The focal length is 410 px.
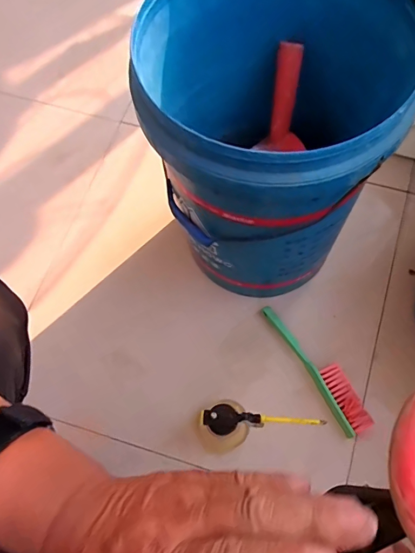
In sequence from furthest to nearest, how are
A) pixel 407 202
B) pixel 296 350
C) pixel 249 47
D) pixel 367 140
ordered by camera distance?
pixel 407 202
pixel 296 350
pixel 249 47
pixel 367 140

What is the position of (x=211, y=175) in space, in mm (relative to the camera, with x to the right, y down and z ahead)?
(6, -99, 429)

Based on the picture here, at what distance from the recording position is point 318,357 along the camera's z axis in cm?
68.1

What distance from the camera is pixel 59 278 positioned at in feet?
2.484

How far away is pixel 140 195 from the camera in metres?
0.824

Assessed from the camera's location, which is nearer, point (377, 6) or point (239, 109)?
point (377, 6)

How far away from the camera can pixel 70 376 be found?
28.25 inches

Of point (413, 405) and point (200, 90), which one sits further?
point (200, 90)

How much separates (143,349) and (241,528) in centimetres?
57.5

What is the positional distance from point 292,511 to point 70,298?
2.099 ft

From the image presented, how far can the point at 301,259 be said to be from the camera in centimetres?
59.3

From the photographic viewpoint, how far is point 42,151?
87.3 centimetres

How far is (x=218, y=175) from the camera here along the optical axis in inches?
16.65

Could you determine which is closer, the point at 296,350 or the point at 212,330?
the point at 296,350

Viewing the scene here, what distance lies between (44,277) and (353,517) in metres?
0.696

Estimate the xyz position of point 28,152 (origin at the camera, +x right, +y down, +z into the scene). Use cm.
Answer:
(-35.6, -24.2, 88.2)

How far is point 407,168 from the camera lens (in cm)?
81.9

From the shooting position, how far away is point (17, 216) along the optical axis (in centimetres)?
88.3

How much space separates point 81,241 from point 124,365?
0.249 metres

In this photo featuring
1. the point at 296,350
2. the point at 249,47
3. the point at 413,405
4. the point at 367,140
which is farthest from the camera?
the point at 296,350

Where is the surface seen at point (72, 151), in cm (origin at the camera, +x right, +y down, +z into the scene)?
(-26.9, -24.5, 88.4)

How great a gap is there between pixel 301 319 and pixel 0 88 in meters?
0.813

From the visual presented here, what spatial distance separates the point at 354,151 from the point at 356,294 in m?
0.375
